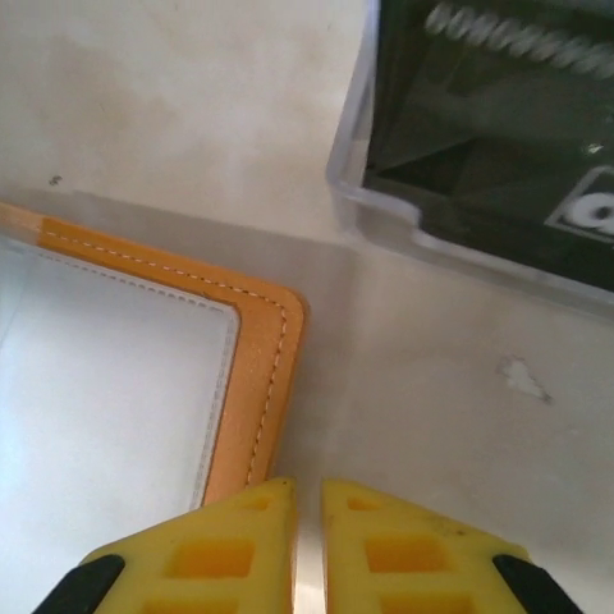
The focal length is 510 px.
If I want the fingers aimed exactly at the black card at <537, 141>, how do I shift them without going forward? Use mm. right by 27 mm, then up by 65 mm
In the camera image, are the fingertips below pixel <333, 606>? no
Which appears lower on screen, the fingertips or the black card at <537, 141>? the fingertips
